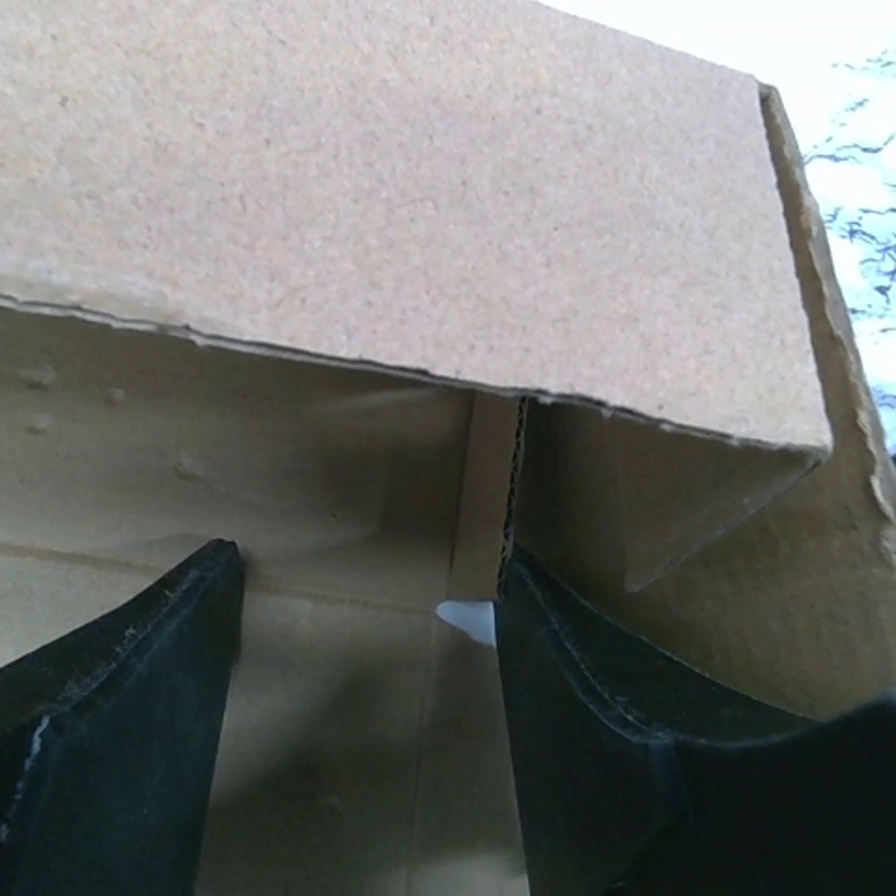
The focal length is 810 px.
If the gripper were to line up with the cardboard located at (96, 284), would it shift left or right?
left

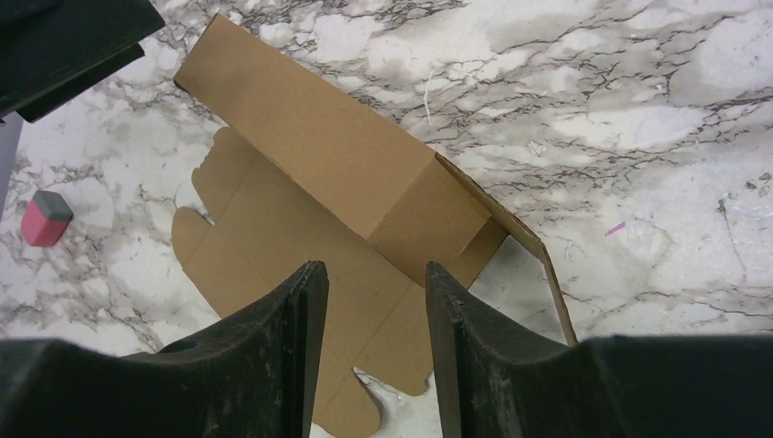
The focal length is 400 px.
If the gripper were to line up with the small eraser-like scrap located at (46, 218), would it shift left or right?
left

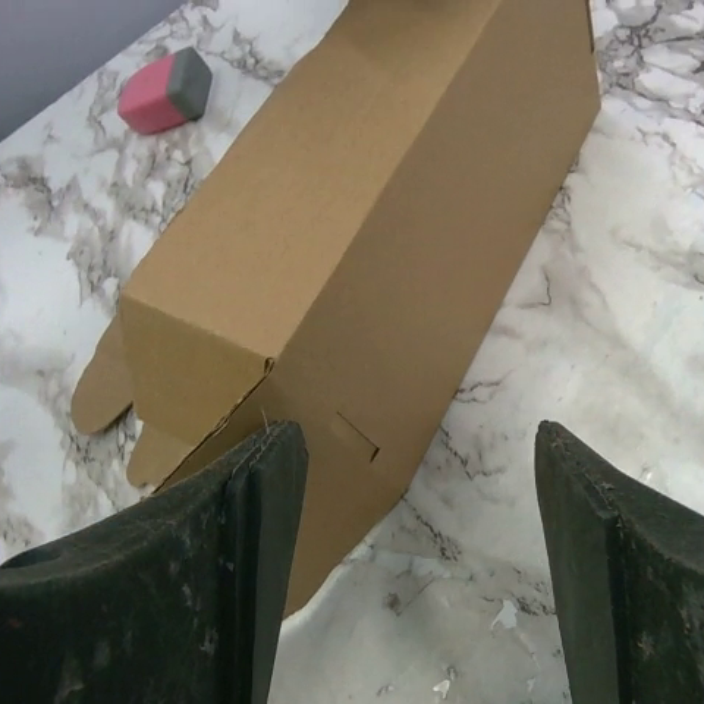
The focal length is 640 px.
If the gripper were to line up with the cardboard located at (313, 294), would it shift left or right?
left

